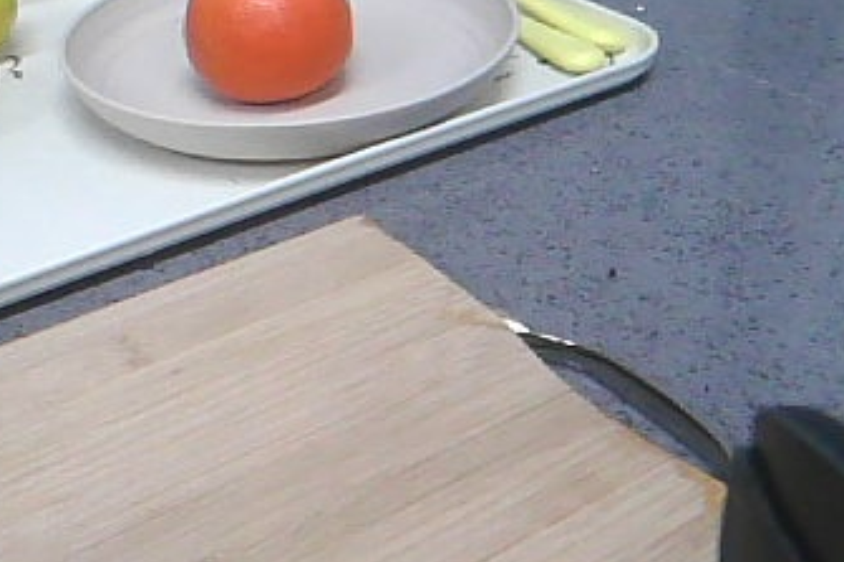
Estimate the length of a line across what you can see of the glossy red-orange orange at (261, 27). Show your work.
Physical size: about 6.8 cm
Edges: (185, 27), (351, 27)
Size in the image = 351 - 185 = 166 px
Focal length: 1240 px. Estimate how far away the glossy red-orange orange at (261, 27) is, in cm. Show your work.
Distance from the camera = focal length * physical size / size in the image = 1240 * 6.8 / 166 = 50.8 cm
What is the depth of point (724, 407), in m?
0.35
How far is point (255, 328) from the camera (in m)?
0.37
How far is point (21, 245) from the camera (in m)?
0.44
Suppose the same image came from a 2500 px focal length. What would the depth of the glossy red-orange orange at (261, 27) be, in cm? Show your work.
Distance from the camera = focal length * physical size / size in the image = 2500 * 6.8 / 166 = 102.4 cm
